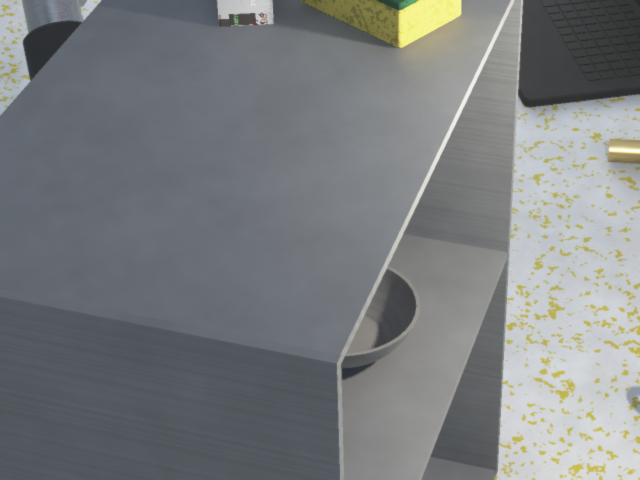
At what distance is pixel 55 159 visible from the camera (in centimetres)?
102.3

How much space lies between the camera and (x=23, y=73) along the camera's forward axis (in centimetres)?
209.0

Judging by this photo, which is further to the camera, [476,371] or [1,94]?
[1,94]

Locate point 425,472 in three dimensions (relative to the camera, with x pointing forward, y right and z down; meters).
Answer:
(1.498, 0.096, 0.212)

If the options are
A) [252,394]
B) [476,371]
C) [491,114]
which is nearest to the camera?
[252,394]

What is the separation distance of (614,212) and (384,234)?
0.91m

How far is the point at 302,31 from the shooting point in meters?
1.14

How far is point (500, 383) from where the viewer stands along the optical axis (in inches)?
56.42

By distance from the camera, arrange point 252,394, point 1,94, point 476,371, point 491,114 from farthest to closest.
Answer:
point 1,94 > point 476,371 > point 491,114 > point 252,394

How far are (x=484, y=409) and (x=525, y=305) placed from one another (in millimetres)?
260

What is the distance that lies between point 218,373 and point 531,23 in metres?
1.33

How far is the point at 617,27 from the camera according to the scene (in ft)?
6.94

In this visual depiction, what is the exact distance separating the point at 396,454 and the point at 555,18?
1100 millimetres

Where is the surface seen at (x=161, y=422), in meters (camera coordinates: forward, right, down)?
(0.934, -0.090, 0.104)

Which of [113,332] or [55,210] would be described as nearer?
[113,332]

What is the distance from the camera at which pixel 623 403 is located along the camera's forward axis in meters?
1.57

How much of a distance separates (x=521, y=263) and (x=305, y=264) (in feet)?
2.78

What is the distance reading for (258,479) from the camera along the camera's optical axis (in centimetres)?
93.6

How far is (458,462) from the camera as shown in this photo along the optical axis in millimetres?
1507

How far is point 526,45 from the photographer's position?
2088 millimetres

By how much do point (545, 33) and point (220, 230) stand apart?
123.0 centimetres

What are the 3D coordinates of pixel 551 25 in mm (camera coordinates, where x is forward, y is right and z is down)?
(2127, 299, -277)
